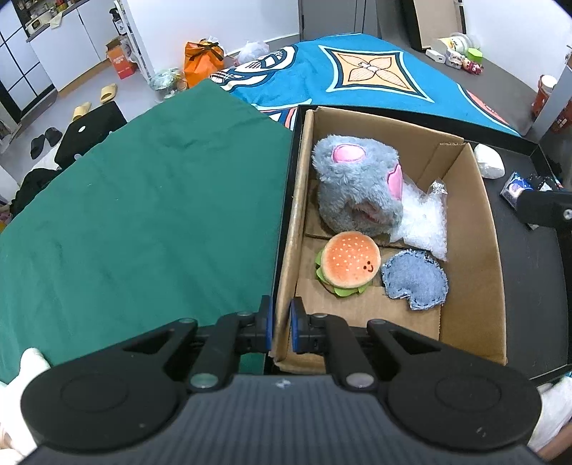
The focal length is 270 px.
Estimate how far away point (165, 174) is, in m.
0.339
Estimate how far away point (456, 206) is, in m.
0.206
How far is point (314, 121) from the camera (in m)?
0.212
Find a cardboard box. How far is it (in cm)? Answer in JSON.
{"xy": [469, 322], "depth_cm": 16.3}
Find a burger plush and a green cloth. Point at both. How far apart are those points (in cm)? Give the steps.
Burger plush: pixel (348, 262), depth ≈ 21.4 cm
Green cloth: pixel (161, 226), depth ≈ 30.2 cm
Offset in the image plane ≈ 20.4 cm
Depth offset = 30.2 - 21.4 = 8.8 cm
Distance = sqrt(offset in the image plane^2 + depth offset^2) = sqrt(20.4^2 + 8.8^2) = 22.2 cm
